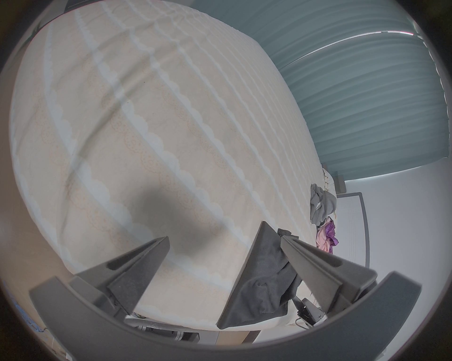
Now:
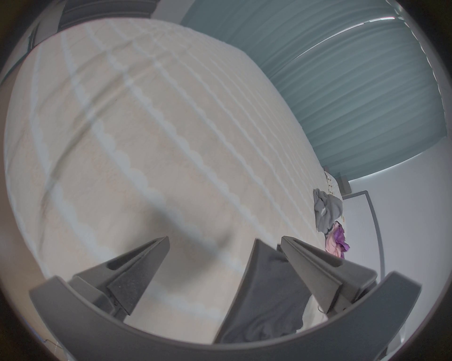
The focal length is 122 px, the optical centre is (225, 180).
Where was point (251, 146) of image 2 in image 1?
[263, 138]
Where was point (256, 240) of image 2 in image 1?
[263, 221]
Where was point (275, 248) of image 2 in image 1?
[276, 231]
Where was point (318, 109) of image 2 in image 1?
[323, 107]
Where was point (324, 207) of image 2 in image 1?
[319, 202]
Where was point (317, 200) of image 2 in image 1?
[314, 194]
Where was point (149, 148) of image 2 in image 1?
[180, 133]
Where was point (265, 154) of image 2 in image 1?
[273, 147]
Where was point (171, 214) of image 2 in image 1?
[199, 195]
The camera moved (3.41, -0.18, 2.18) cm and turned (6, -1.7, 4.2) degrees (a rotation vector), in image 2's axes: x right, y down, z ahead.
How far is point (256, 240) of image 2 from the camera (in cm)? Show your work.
Same point in image 1: (263, 221)
Lens distortion: small
With the camera's turn undone = (263, 221) rotated by (-6, 1.7, -4.2) degrees = (272, 233)
Disparity in x = 272 − 256 = 16 px
Pixels from centre = 272 − 225 = 47 px
Depth = (focal length × move right − pixels from centre × move ahead) / disparity = (122 × 3.41 − 47 × 2.18) / 16 = (416.02 − 102.46) / 16 = 313.56 / 16 = 19.6 cm
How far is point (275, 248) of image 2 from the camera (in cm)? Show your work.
Same point in image 1: (276, 231)
Lens distortion: too large to triangulate
Depth ≈ 22.0 cm
